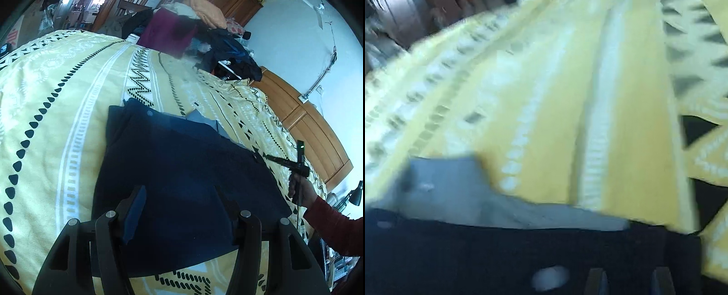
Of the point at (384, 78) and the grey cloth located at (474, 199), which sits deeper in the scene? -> point at (384, 78)
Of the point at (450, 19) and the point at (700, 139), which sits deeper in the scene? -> point at (450, 19)
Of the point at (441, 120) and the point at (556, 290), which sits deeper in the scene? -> point at (441, 120)
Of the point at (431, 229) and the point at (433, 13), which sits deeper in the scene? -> point at (433, 13)
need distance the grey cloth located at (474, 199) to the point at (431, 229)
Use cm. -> 5.0
